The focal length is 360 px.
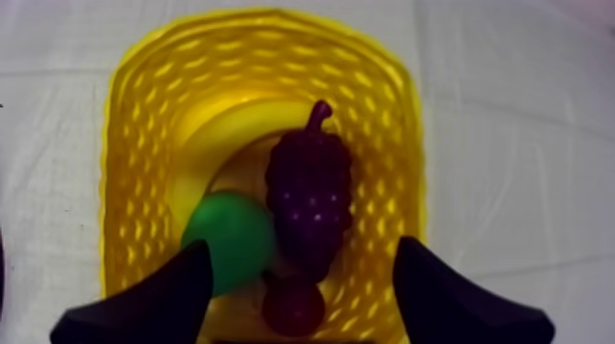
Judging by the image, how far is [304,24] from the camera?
195mm

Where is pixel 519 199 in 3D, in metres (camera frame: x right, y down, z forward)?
(0.215, 0.029, 0.335)

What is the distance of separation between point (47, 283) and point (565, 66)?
0.63 metres

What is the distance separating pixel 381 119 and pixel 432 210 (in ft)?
0.38

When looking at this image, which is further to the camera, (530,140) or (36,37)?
(530,140)

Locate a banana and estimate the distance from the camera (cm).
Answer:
(242, 132), 24.6 cm

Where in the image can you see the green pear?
(230, 240)

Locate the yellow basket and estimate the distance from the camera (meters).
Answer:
(138, 137), 0.197 meters

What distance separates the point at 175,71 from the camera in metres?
0.21

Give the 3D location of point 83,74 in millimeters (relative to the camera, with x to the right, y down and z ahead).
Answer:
(-204, -86, 254)

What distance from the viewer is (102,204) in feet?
0.49

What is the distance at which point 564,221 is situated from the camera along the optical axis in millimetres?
350

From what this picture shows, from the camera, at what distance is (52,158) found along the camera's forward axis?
0.786 feet

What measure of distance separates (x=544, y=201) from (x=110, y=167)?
408 mm

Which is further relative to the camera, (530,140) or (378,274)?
(530,140)

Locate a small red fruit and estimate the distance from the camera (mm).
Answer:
(293,310), 235 mm

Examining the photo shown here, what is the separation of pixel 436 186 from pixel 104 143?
0.27m

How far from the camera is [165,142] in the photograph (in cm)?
23.4

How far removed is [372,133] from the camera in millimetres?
247

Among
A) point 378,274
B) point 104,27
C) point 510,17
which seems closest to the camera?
point 378,274

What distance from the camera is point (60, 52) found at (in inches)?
9.83
